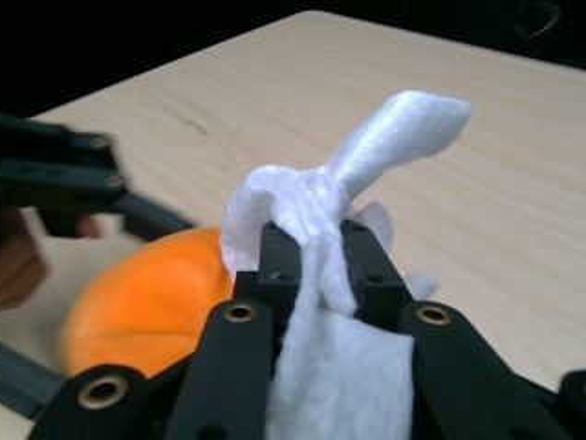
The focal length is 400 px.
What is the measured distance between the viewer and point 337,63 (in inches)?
19.49

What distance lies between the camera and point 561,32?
1.526 m

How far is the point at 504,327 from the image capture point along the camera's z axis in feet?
0.737

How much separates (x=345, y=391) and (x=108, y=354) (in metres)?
0.068

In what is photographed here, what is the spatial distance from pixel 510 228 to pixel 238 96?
31.0 centimetres

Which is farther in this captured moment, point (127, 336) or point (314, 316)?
point (127, 336)

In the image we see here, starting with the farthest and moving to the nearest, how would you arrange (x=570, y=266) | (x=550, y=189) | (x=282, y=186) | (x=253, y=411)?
(x=550, y=189) > (x=570, y=266) > (x=282, y=186) > (x=253, y=411)

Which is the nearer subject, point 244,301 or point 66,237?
point 244,301

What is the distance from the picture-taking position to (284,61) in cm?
51.3

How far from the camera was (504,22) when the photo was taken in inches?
58.84

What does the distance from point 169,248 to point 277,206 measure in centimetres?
4.9

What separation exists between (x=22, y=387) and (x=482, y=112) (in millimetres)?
407

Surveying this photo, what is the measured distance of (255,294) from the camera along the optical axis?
0.269ft

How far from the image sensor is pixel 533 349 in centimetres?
21.5

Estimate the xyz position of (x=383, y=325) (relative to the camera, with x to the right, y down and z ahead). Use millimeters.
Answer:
(18, 21, 80)

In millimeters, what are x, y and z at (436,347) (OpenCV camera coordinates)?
(22, 20, 63)

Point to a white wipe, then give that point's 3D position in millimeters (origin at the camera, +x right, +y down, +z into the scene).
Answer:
[325, 230], at (7, 2, 93)

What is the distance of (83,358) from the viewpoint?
0.331ft
